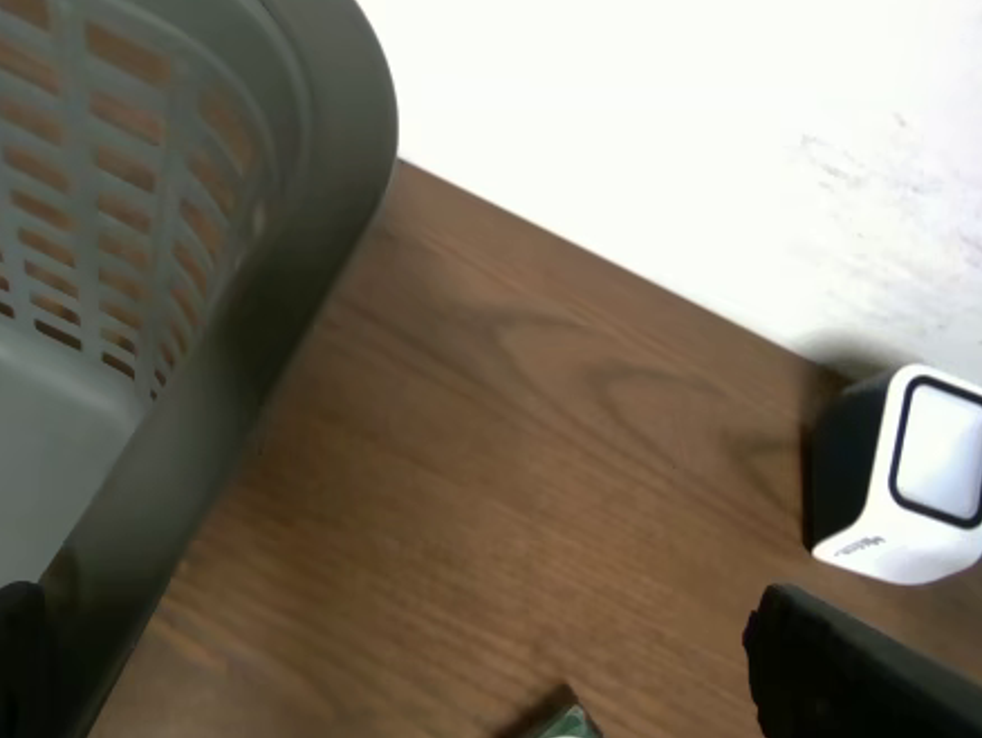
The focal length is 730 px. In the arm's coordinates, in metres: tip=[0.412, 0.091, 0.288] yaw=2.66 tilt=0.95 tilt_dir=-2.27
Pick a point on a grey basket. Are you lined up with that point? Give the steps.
Grey basket: pixel (30, 169)
Where the gripper would land, going straight down: (210, 703)
Error right in the picture ≈ -0.093 m
Error up in the picture ≈ 0.163 m
Picture right, in the arm's axes = (cos(yaw), sin(yaw)) = (cos(2.66), sin(2.66)) = (-0.886, 0.463)
Picture up, in the arm's axes = (-sin(yaw), cos(yaw)) = (-0.463, -0.886)
Move = error right × picture right + error up × picture up = -0.093 × (-0.886, 0.463) + 0.163 × (-0.463, -0.886) = (0.007, -0.187) m
New position = tip + move = (0.412, 0.091) + (0.007, -0.187) = (0.419, -0.096) m
Distance to move = √(0.007² + (-0.187)²) = 0.187 m
Lined up (within 0.02 m)? 0.187 ≥ 0.02, so no
